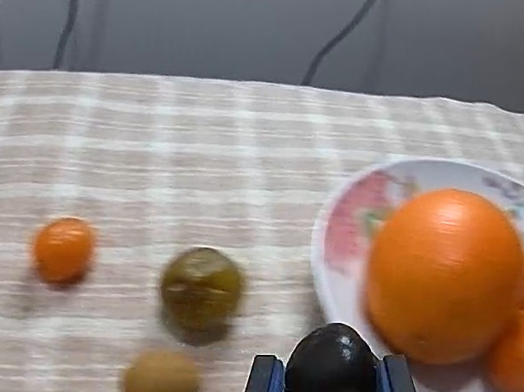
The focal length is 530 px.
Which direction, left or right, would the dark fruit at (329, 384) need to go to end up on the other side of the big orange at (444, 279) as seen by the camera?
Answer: right
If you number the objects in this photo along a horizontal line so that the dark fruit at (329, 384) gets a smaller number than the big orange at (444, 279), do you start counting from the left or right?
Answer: left
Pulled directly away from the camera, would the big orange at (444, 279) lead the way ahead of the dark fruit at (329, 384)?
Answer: yes
